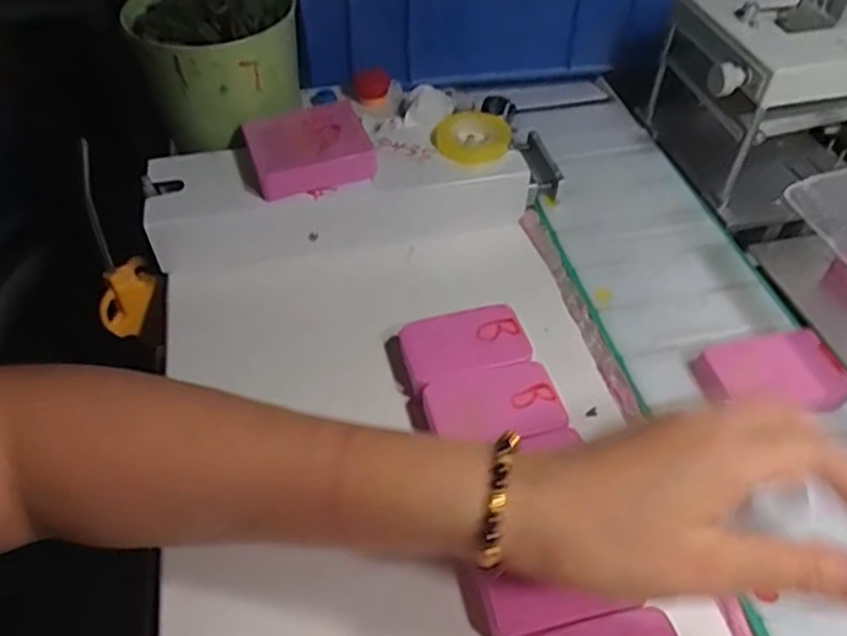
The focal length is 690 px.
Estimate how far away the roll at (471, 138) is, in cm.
48.8
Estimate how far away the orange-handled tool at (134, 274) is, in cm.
46.8
